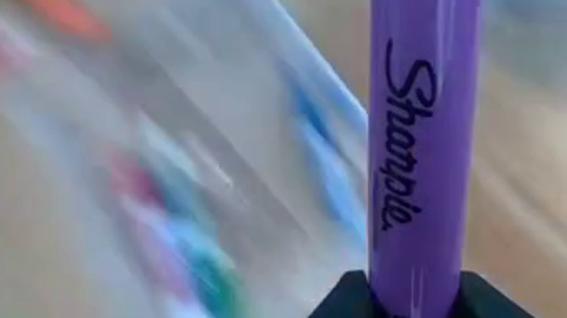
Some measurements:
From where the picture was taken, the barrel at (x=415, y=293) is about 8.4 cm away.
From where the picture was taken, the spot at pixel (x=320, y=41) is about 33.2 cm away.
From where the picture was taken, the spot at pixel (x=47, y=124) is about 39.0 cm away.
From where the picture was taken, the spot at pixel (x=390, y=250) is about 8.5 cm away.
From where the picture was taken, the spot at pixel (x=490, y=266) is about 23.3 cm away.
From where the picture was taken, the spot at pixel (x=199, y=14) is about 38.3 cm away.
